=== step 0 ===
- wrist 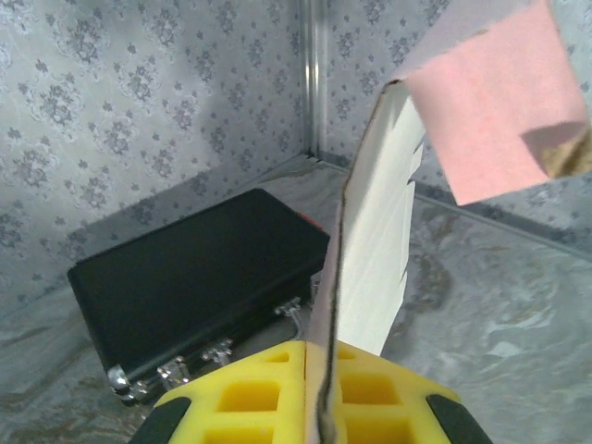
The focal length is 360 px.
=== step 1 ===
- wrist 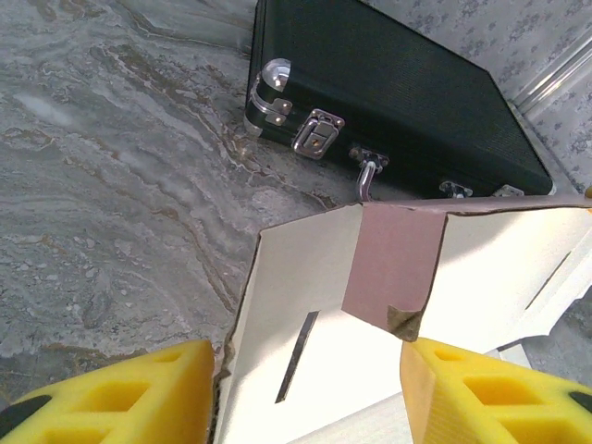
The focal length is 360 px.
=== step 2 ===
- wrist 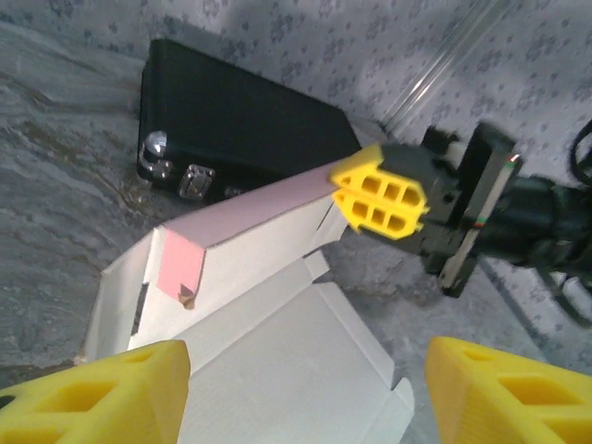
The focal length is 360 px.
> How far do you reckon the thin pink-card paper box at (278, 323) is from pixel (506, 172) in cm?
I get 22.4 cm.
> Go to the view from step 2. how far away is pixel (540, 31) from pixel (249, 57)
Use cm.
Best guess: 51.8 cm.
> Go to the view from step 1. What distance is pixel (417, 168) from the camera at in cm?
I'd estimate 30.7 cm.
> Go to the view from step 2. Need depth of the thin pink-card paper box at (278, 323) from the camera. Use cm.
The camera is 32.9 cm from the thin pink-card paper box at (278, 323).
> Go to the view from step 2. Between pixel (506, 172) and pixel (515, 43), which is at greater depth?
My answer is pixel (515, 43).
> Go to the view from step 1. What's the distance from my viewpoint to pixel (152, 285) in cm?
Estimated at 18.8 cm.
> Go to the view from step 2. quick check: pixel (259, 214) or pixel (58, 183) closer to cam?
Pixel (259, 214) is the nearer one.
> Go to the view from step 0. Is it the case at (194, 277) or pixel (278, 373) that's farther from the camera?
The case at (194, 277).
